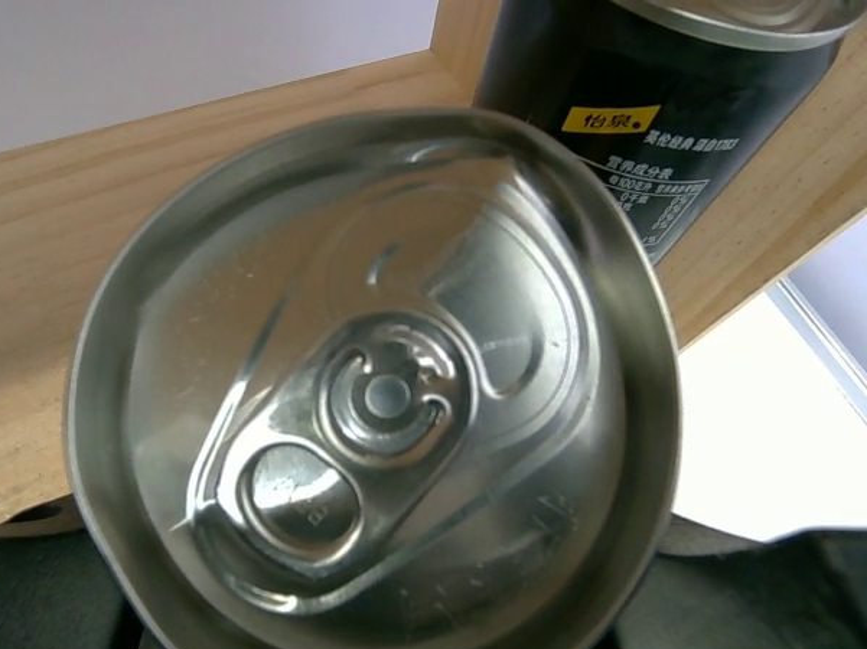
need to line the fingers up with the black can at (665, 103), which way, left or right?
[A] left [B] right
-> [B]
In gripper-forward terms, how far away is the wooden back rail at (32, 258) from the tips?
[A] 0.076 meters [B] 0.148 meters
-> [A]
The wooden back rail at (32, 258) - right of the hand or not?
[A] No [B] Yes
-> [A]
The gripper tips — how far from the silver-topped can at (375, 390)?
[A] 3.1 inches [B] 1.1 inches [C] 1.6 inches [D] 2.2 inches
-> [A]
